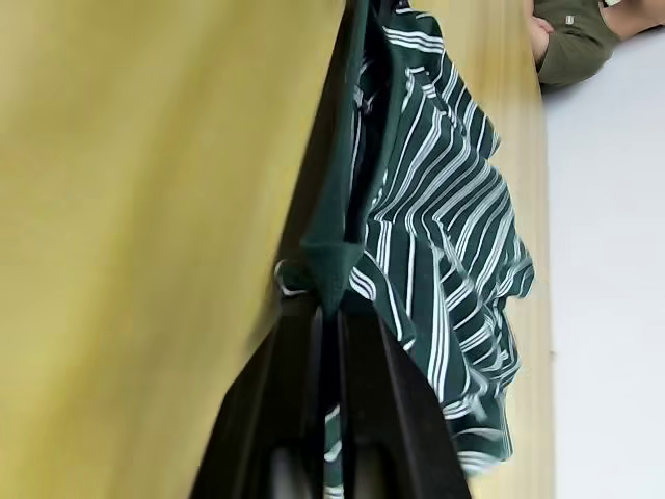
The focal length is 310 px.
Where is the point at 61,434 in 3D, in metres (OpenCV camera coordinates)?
(-0.075, 0.045, 0.086)

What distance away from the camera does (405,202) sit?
0.633 ft

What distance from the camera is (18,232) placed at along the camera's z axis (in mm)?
84

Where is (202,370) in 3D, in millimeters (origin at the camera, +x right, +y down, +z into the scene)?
(-48, 37, 116)

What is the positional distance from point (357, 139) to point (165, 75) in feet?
0.295

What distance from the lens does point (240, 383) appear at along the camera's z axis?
0.064 m

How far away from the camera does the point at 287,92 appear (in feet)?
0.499

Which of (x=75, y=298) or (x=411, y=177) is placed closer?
(x=75, y=298)

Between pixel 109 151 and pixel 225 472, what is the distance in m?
0.101

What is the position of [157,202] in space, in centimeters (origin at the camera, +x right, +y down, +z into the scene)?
(-6.0, -2.3, 10.8)

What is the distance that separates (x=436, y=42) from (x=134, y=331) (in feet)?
0.861

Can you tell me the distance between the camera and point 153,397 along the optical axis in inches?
4.08

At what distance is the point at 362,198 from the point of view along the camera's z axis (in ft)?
0.510

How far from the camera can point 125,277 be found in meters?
0.101

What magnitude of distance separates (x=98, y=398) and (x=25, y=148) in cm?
7.3

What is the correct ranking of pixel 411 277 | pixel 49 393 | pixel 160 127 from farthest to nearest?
pixel 411 277 → pixel 160 127 → pixel 49 393

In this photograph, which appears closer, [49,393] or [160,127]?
[49,393]

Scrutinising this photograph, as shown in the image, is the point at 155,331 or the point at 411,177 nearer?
the point at 155,331

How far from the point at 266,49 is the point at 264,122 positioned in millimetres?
35

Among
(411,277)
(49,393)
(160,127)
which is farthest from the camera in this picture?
(411,277)

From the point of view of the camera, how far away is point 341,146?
14.4cm

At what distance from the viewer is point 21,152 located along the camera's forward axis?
85 millimetres
